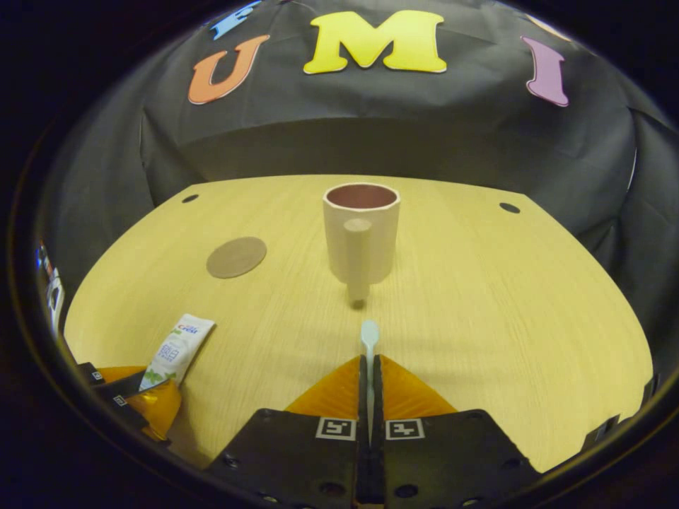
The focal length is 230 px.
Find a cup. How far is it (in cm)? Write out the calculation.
Position in the image: (361, 203)
Opposite edges: (327, 242), (395, 242)
Size in the image = 395 - 327 = 68 px
True size ≈ 7.0 cm
Depth = focal length · true size / size in the image = 230 · 7.0 / 68 = 23.7 cm
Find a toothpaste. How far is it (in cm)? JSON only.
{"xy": [179, 347], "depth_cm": 16.6}
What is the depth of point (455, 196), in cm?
47.3
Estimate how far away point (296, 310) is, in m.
0.227
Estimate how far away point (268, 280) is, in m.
0.259
